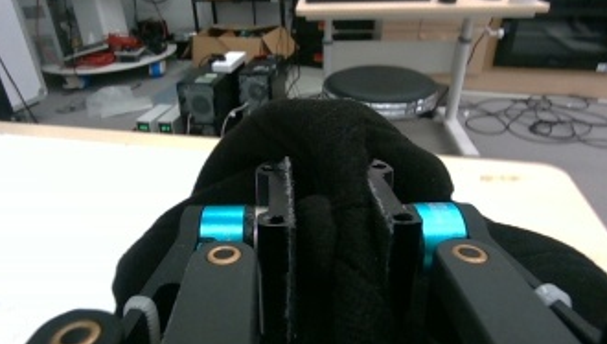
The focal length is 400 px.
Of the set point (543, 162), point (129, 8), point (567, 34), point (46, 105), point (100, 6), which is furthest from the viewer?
point (129, 8)

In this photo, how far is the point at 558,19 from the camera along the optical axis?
7.098 ft

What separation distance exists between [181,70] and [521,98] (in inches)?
90.20

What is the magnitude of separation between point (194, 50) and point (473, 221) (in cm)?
288.5

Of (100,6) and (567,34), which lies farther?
(100,6)

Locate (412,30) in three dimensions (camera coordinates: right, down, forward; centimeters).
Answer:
(54.2, -70.5, 201.6)

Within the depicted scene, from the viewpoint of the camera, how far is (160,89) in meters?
2.634

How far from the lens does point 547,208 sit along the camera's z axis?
15.36 inches

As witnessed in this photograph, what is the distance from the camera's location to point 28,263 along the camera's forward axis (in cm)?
30.9

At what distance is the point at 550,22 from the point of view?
7.131ft

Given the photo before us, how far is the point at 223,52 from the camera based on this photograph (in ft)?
8.711

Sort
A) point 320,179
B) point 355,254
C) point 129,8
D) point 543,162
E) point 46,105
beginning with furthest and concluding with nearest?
point 129,8, point 46,105, point 543,162, point 320,179, point 355,254

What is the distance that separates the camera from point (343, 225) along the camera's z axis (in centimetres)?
9.4

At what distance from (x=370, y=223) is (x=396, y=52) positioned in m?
1.802

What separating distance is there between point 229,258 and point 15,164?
0.505 meters

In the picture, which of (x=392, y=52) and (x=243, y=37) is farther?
(x=243, y=37)

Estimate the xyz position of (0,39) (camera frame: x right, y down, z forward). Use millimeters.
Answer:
(-1524, -668, 1905)

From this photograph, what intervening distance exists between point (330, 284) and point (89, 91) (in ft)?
9.842

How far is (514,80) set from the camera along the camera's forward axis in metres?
2.294

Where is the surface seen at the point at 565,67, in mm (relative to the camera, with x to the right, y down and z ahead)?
(1436, -577, 2267)

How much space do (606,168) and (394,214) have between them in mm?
1946

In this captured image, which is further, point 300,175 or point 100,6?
point 100,6

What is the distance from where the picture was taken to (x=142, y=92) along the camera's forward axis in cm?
259.1
